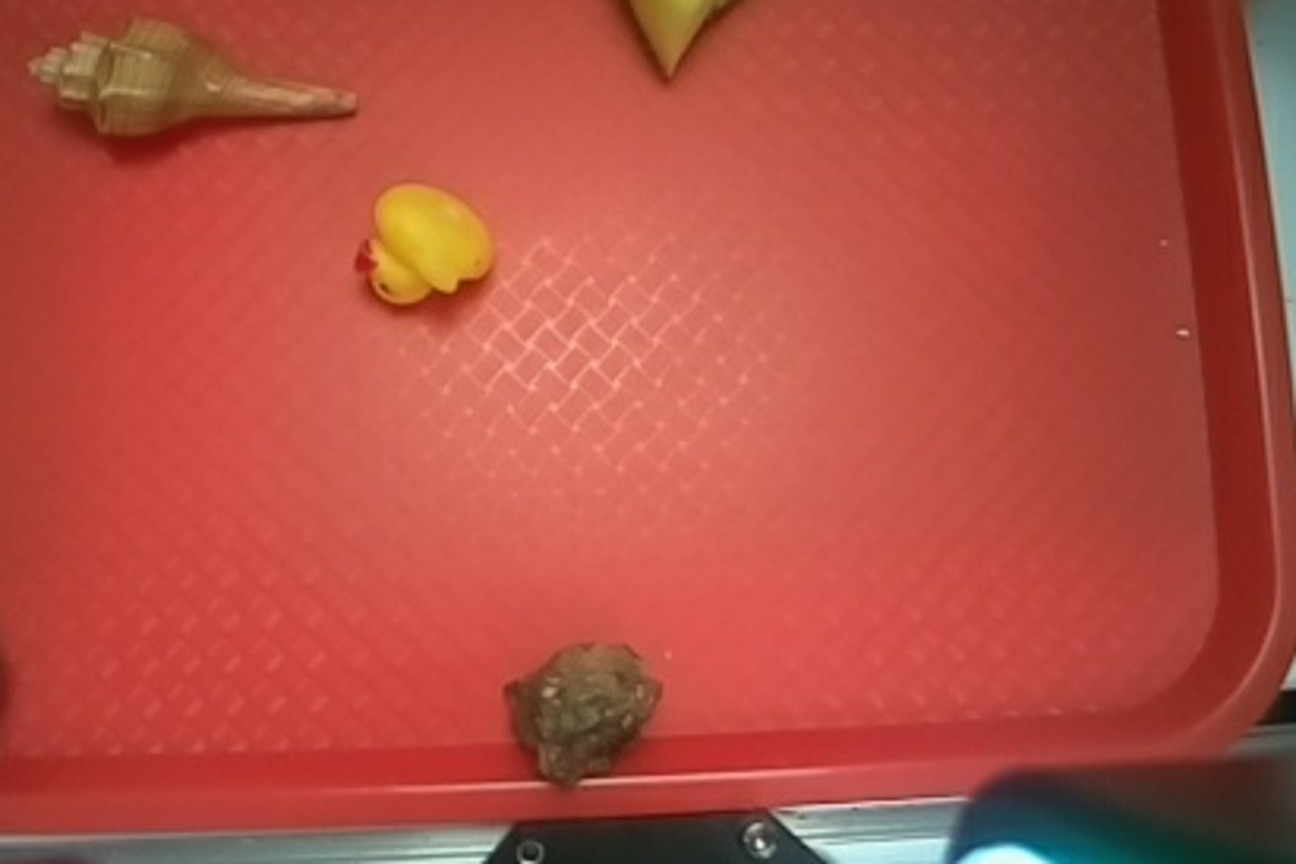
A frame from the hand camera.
1. What's the minimum gripper opening that fits around the rock seen at (581, 711)?
A. 7.3 cm
B. 10.4 cm
C. 3.6 cm
D. 5.1 cm
C
2. Between the whole red tray seen at (562, 789) and the rock seen at (581, 711), what's the distance?
A. 2.5 cm
B. 3.9 cm
A
3. What's the depth to the rock seen at (581, 711)?
A. 51.9 cm
B. 107.3 cm
C. 25.1 cm
C
4. The whole red tray seen at (562, 789) is how far from the camera?
A. 52.4 cm
B. 26.3 cm
B
